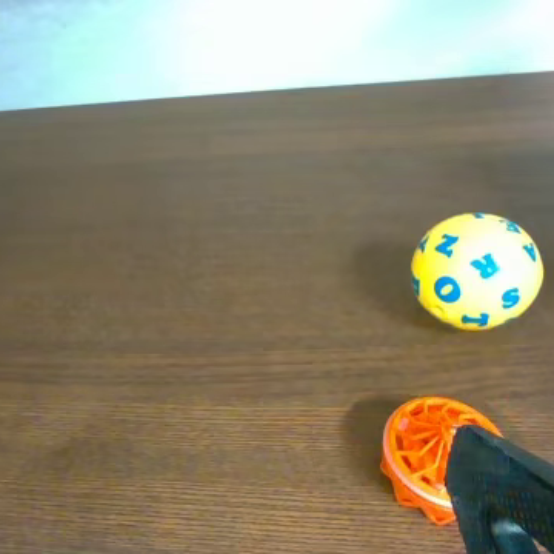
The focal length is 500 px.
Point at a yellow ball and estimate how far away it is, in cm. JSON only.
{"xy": [476, 260], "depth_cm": 25.3}
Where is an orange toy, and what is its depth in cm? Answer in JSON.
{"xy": [427, 417], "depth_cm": 22.7}
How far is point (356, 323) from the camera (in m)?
0.30
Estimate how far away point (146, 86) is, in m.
0.60
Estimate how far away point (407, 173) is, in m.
0.42
